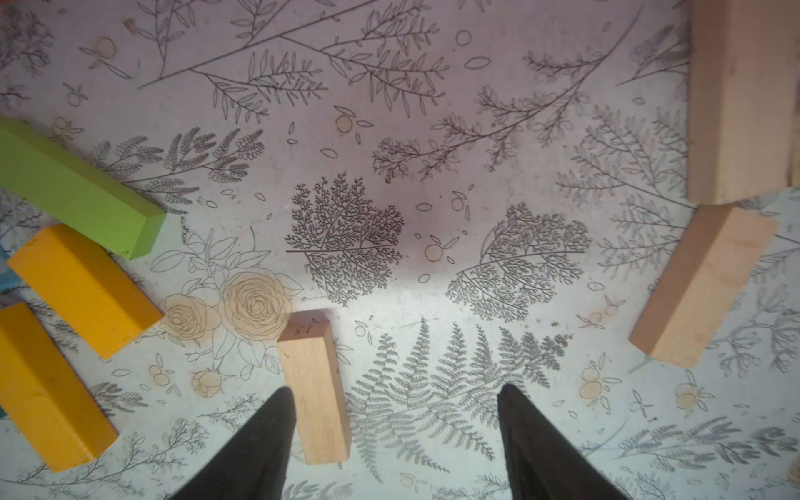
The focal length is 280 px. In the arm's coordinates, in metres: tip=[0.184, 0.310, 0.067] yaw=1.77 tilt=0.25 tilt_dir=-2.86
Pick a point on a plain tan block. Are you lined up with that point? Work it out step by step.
Plain tan block: pixel (306, 348)
Spot straight below the gripper: (399, 317)
Gap right in the image ≈ -0.047 m
Gap up in the image ≈ -0.009 m
Image right, in the arm's axes = (cos(yaw), sin(yaw)) = (cos(1.77), sin(1.77)) = (-0.198, 0.980)
Image up, in the arm's axes = (-sin(yaw), cos(yaw)) = (-0.980, -0.198)
Move = gap right × image right + gap up × image up = -0.047 × (-0.198, 0.980) + (-0.009) × (-0.980, -0.198) = (0.018, -0.044) m
Target = tip + move = (0.184, 0.310) + (0.018, -0.044) = (0.202, 0.266) m
Length of the move = √(0.018² + (-0.044)²) = 0.048 m
Lined up (within 0.02 m)? 0.048 ≥ 0.02, so no
